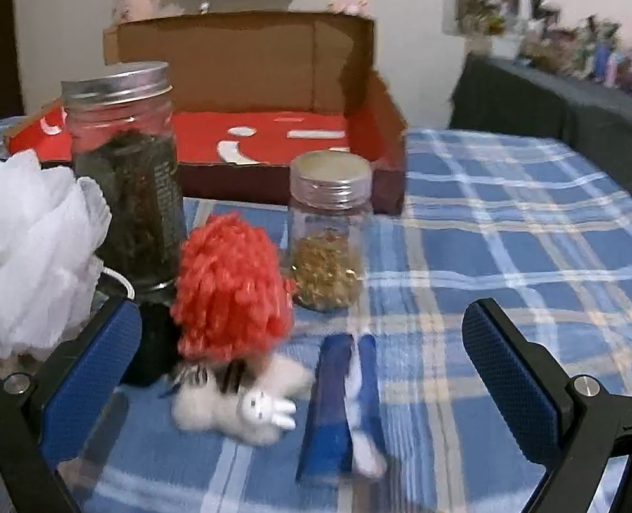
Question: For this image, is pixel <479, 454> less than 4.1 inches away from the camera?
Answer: No

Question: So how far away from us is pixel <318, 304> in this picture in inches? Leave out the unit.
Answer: 8.5

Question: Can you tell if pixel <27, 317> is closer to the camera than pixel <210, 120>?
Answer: Yes

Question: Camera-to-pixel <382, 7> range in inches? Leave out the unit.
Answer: 43.3

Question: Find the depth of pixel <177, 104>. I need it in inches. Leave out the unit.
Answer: 19.5

